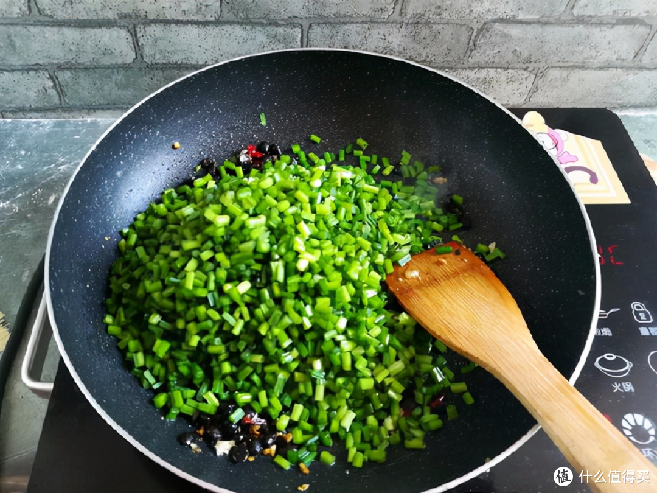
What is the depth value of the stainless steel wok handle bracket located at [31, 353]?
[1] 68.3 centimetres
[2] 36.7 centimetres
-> 2
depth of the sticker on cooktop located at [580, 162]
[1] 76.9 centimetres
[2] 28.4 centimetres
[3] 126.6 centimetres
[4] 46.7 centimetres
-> 4
